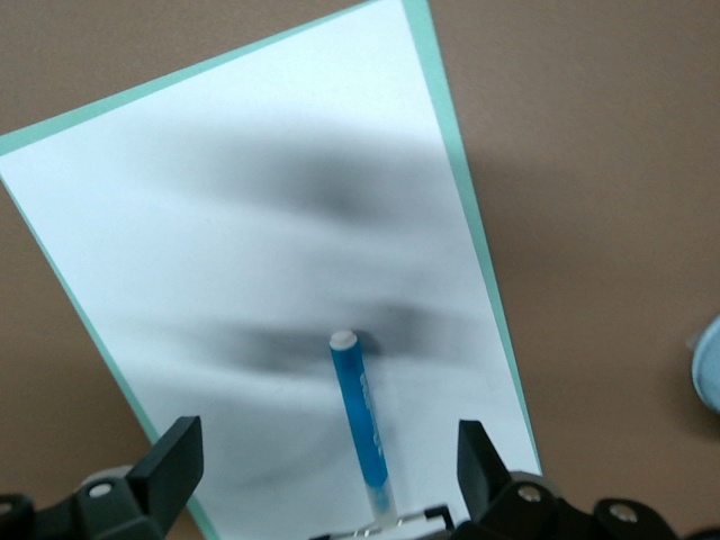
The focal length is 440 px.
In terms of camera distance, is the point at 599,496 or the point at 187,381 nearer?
the point at 187,381

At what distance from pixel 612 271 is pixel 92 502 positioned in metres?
0.24

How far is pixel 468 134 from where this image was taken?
212 mm

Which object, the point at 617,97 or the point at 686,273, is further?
the point at 686,273

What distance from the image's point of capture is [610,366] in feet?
0.82

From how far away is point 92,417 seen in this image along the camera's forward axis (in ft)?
0.85

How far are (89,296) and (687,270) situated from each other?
1.068 feet

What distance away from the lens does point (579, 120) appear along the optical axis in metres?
0.21

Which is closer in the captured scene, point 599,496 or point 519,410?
point 519,410

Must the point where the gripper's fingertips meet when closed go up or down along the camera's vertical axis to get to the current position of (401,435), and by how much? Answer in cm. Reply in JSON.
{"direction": "down", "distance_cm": 3.9}

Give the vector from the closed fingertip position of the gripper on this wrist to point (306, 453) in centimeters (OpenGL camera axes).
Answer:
(-2.4, -5.2, -10.2)

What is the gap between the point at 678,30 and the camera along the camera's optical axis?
0.20 m

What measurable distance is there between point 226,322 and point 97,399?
96mm

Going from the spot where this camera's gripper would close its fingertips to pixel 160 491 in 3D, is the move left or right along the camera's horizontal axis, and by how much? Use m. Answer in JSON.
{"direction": "left", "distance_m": 0.045}

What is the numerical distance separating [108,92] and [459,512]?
31.2cm

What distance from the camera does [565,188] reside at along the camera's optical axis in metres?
0.22

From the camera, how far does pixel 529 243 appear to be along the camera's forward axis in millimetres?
229

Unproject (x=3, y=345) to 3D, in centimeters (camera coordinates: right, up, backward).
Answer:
(-20.3, -4.2, -24.4)

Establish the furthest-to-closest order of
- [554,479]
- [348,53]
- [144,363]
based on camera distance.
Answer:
[554,479] → [144,363] → [348,53]

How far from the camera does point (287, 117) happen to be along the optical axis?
0.21 metres

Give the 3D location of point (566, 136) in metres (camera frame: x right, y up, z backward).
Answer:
(0.100, 0.067, -0.213)

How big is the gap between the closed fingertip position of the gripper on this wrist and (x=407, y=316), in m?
0.09

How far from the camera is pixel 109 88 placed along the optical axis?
0.670ft

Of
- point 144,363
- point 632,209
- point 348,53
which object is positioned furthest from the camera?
point 144,363

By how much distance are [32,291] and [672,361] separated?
0.36 metres

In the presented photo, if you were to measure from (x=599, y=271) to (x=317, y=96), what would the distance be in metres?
0.17

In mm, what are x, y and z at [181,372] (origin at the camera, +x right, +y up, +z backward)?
(-104, -58, -248)
